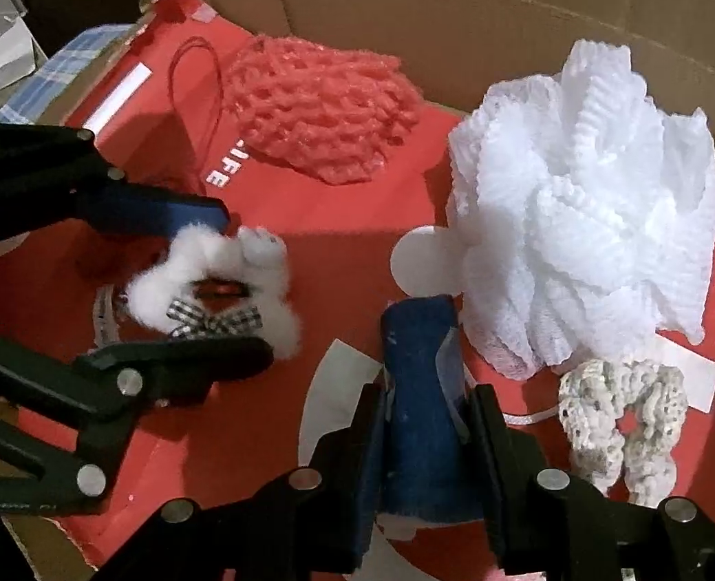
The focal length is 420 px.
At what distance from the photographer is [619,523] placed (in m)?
0.059

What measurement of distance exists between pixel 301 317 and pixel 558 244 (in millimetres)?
95

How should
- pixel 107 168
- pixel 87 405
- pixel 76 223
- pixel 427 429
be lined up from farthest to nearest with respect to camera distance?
1. pixel 76 223
2. pixel 107 168
3. pixel 427 429
4. pixel 87 405

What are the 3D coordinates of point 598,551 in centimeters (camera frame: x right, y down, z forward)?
(3.6, 4.2, 5.0)

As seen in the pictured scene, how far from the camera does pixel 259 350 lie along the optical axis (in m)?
0.128

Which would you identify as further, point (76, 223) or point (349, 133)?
point (76, 223)

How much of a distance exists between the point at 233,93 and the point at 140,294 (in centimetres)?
8.5

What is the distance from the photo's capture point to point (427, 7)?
0.143 m

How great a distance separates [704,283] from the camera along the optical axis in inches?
3.55

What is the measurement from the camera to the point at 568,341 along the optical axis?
110 millimetres

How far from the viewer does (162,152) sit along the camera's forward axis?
0.201 metres

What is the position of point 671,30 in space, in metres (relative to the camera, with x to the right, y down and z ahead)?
(0.095, -0.084, 0.088)

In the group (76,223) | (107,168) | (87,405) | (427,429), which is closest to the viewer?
(87,405)

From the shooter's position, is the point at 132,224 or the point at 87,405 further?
the point at 132,224

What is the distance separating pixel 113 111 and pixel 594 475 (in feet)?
0.899

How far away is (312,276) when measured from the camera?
0.538 feet

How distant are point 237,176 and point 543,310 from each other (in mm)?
155

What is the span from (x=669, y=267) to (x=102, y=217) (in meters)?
0.178

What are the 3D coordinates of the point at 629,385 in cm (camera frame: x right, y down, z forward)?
(7.3, 2.6, 9.6)

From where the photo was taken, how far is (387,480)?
0.103 m

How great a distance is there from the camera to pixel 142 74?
20.1 centimetres

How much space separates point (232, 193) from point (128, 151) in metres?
0.071
